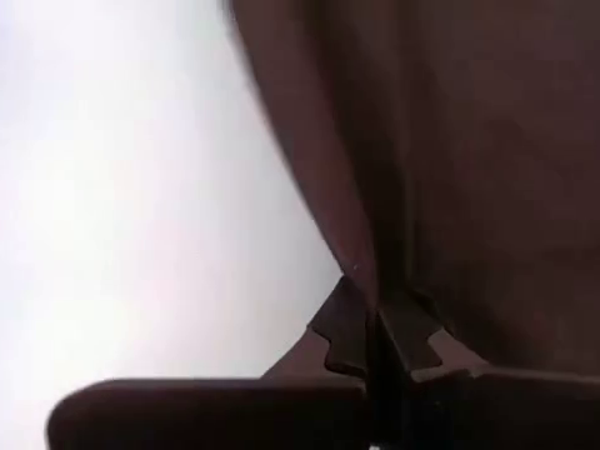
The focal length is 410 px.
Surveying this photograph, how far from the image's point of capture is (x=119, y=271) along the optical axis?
0.596ft

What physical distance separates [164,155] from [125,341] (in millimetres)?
83

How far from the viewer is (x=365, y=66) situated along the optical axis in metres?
0.149

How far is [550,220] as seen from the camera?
0.130 meters

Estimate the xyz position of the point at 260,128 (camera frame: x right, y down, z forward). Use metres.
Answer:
(-0.016, -0.039, 0.164)

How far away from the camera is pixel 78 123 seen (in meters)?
0.196

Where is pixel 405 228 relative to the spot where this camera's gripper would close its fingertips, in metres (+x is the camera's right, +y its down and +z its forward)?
(0.023, -0.018, 0.035)

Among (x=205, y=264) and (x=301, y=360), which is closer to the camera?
(x=301, y=360)

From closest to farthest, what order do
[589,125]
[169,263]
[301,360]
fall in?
[301,360], [589,125], [169,263]

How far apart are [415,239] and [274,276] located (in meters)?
0.056

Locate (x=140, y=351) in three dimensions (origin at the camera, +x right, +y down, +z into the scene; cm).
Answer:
(-6.9, 5.5, 17.9)

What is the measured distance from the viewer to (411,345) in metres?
0.068

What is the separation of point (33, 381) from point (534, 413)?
230 mm

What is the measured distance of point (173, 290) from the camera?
173 millimetres

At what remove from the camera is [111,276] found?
0.601 feet

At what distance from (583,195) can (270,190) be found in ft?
0.356

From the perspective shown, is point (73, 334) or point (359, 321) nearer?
point (359, 321)

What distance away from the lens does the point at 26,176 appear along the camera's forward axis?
20.3 centimetres

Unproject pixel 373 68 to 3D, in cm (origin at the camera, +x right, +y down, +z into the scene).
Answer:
(2.7, -5.8, 14.8)

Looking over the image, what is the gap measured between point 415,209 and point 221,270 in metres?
0.080

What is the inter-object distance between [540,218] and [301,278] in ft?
0.282

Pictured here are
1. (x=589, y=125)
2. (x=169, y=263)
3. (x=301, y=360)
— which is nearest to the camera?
(x=301, y=360)

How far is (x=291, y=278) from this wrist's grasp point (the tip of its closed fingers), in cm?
5.2

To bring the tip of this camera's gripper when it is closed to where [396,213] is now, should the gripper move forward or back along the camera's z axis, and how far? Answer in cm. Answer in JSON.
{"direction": "forward", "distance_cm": 3.6}

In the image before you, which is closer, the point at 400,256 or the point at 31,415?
the point at 400,256

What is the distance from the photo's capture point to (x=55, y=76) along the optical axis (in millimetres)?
204

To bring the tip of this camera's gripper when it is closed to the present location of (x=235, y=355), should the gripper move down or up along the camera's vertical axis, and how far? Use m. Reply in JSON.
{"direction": "down", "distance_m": 0.034}
